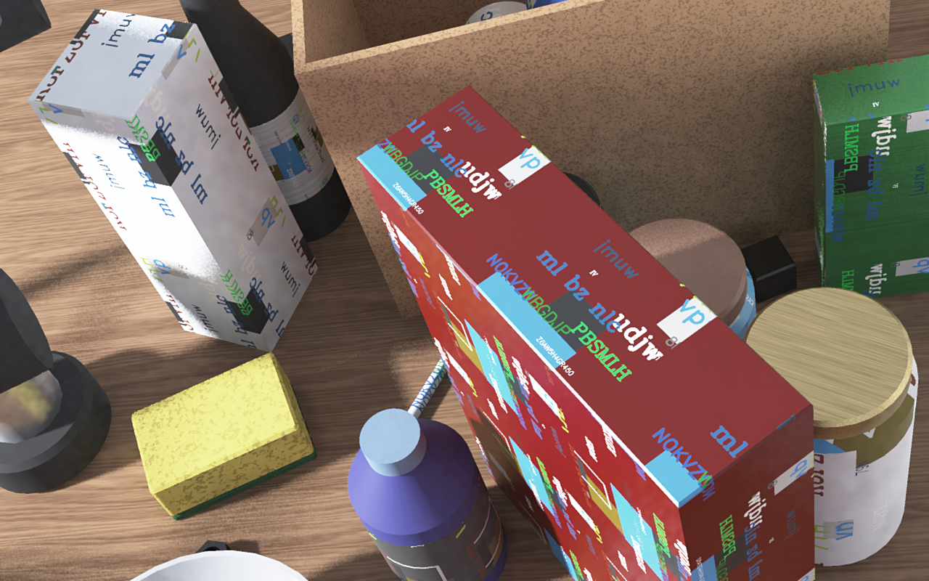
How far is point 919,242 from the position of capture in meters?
0.74

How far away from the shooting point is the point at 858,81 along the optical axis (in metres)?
0.67

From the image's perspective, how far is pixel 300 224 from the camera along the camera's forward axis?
883 millimetres

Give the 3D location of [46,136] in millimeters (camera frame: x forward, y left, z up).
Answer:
(1017, 320, 117)

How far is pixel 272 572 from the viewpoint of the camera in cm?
70.7

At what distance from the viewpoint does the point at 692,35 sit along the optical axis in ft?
2.22

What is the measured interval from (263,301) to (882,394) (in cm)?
39.7

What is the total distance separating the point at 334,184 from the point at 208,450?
0.21 metres

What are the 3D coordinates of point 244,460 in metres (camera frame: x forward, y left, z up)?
(0.771, 0.127, -0.098)

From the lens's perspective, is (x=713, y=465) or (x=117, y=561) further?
(x=117, y=561)

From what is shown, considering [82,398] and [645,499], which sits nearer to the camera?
[645,499]

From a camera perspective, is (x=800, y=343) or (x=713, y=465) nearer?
(x=713, y=465)

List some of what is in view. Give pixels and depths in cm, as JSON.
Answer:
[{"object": "jar", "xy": [850, 409], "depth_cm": 57.8}, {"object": "box", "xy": [178, 174], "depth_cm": 72.2}]

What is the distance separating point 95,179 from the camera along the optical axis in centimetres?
74.6

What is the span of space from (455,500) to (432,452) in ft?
0.09

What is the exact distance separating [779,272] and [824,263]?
0.03 m

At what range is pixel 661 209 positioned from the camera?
78.6cm

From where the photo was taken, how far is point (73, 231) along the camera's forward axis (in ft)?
3.12
